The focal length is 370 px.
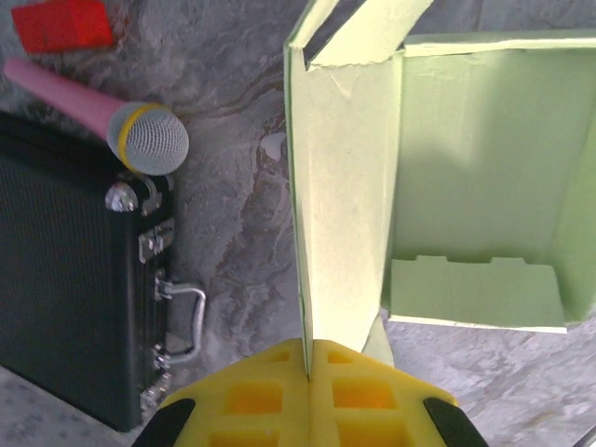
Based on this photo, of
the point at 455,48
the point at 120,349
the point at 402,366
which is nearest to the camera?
the point at 455,48

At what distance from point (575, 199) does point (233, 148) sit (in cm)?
22.6

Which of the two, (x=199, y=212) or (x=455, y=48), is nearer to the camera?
(x=455, y=48)

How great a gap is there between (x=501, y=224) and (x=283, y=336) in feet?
0.687

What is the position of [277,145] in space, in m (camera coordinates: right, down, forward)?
(-0.018, -0.056, 0.264)

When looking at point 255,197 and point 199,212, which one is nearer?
point 255,197

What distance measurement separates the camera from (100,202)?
0.257 m

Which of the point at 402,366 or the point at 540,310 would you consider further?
the point at 402,366

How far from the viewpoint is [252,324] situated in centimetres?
34.7

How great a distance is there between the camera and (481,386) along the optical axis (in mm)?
287

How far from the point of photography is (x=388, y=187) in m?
0.216

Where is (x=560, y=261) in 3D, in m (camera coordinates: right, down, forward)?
(0.158, 0.023, 0.222)

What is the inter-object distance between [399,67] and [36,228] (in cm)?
30.2

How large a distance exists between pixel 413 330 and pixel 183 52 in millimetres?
271

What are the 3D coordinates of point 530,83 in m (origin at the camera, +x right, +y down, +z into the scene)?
(0.123, -0.076, 0.195)

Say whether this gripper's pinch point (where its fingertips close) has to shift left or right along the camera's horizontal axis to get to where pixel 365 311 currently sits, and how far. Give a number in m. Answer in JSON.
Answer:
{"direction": "right", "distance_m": 0.034}

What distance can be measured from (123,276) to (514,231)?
0.283 metres

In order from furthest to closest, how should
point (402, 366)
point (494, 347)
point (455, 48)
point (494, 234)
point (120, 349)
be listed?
point (120, 349)
point (402, 366)
point (494, 347)
point (494, 234)
point (455, 48)

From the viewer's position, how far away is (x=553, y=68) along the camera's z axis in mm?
190

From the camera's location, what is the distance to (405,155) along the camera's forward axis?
0.224 metres

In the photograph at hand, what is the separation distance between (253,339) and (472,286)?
0.699 ft

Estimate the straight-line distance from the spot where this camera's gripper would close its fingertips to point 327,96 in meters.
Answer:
0.082

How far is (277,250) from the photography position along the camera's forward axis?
30.3 cm

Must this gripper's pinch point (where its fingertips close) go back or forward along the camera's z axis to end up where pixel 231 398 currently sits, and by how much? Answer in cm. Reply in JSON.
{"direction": "back", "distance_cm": 2.5}

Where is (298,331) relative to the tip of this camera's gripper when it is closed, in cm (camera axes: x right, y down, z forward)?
(-0.5, 6.3, 23.8)

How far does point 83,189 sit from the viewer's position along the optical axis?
10.20 inches

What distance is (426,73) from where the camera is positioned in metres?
0.204
